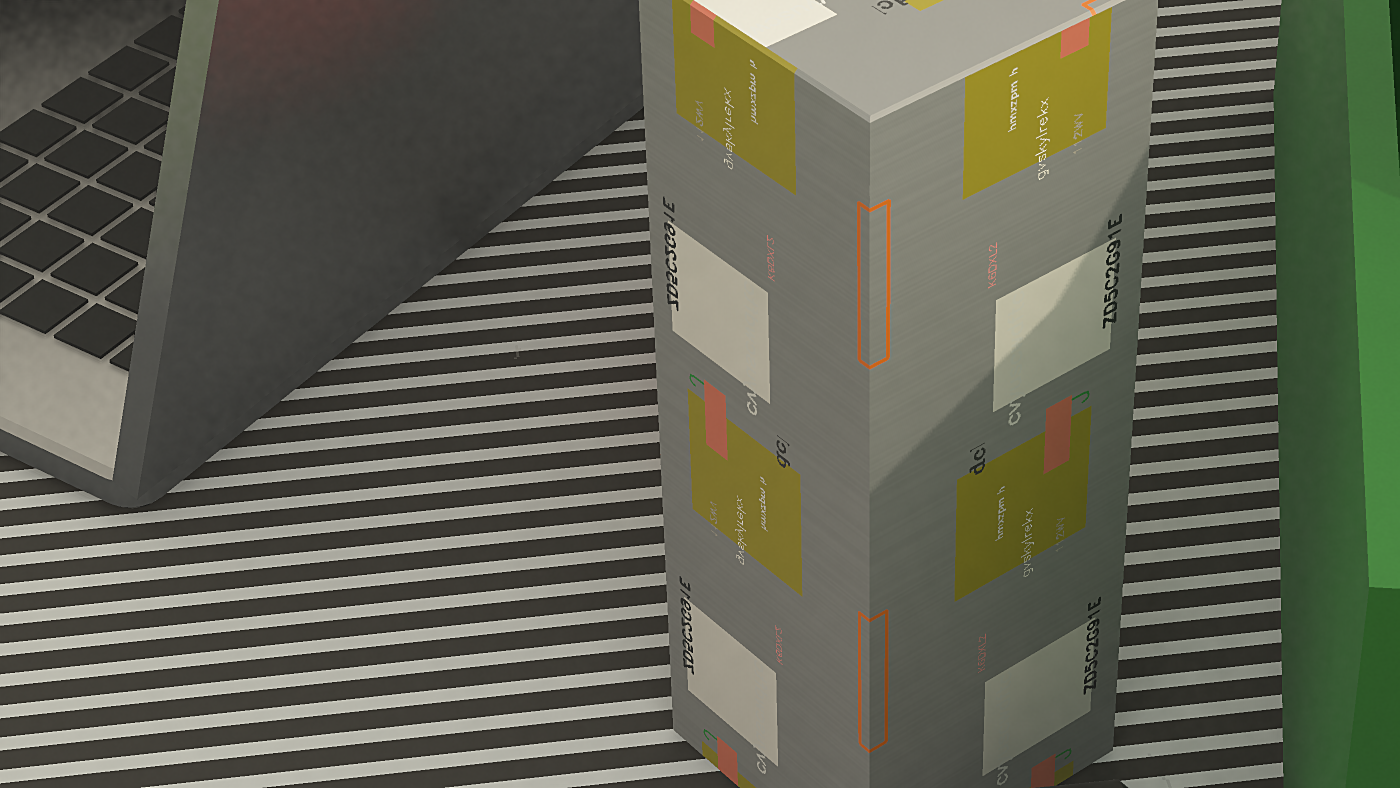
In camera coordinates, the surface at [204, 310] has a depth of 81.2cm.
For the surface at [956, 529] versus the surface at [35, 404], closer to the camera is the surface at [956, 529].
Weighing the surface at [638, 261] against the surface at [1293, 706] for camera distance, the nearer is the surface at [1293, 706].
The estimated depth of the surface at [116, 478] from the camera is 84.5cm.
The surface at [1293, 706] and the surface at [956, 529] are 9.8cm apart.
